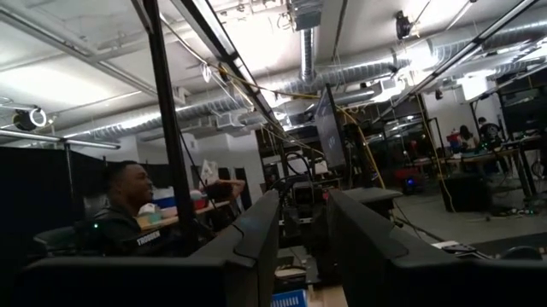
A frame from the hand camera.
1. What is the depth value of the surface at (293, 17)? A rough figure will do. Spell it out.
two hundred fifty-eight centimetres
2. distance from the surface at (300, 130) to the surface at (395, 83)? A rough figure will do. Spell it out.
one hundred eighty-four centimetres
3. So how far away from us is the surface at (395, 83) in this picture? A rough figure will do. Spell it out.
four hundred eighty-two centimetres
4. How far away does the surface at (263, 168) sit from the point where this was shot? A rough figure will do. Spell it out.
four hundred eighty-four centimetres
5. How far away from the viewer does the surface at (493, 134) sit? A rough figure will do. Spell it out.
four hundred twenty-two centimetres
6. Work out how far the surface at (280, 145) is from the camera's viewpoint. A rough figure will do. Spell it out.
four hundred eighty-five centimetres
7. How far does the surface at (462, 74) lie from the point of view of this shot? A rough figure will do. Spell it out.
four hundred seventy centimetres
